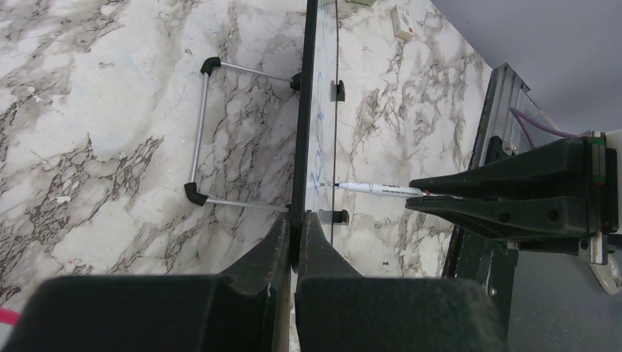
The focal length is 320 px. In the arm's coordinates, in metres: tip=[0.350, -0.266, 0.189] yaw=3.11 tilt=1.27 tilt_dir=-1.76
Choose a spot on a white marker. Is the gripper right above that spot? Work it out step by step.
White marker: pixel (378, 190)
Going straight down, the gripper lands at: (218, 258)
Offset right in the image ≈ 0.111 m
Offset up in the image ≈ 0.055 m
Image right, in the arm's axes = (cos(yaw), sin(yaw)) = (cos(3.11), sin(3.11)) = (-1.000, 0.032)
Image up, in the arm's axes = (-sin(yaw), cos(yaw)) = (-0.032, -1.000)
Move = offset right · image right + offset up · image up = 0.111 · (-1.000, 0.032) + 0.055 · (-0.032, -1.000) = (-0.113, -0.051) m
Target = tip + move = (0.350, -0.266) + (-0.113, -0.051) = (0.237, -0.317) m
Distance to move = √((-0.113)² + (-0.051)²) = 0.124 m
Lined up (within 0.02 m)? 0.124 ≥ 0.02, so no
